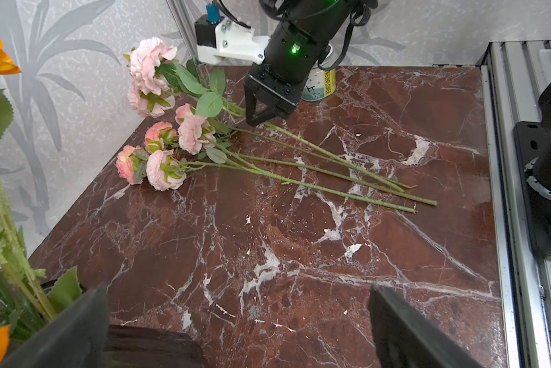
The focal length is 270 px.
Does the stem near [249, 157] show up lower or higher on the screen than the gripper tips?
Higher.

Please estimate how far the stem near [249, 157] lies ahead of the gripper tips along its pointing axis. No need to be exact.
About 16 in.

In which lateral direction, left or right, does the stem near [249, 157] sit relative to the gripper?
Right.

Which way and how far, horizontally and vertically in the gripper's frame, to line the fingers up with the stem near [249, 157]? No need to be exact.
Right by 1 in, then down by 6 in.

